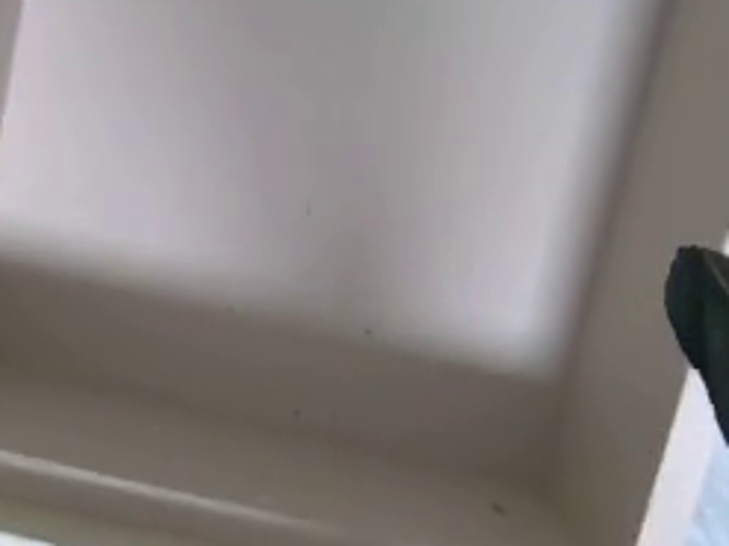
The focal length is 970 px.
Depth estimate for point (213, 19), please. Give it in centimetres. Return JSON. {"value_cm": 48.3}
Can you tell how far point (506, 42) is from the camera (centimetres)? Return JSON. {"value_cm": 49.3}
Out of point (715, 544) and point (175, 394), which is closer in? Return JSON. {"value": "point (175, 394)"}
